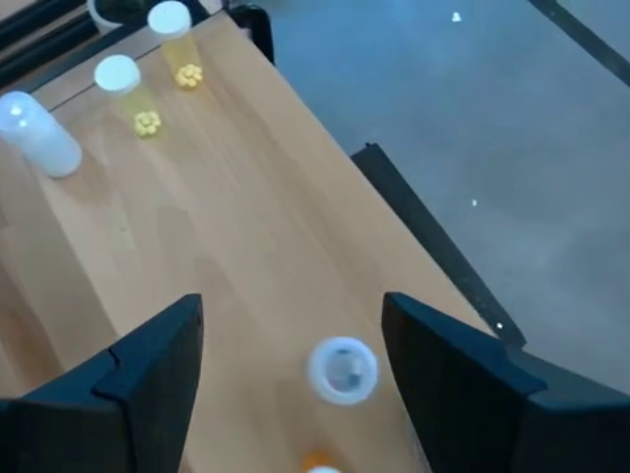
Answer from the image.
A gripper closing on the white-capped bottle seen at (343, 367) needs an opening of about 3 cm.
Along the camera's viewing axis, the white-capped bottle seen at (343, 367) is 20 cm out.
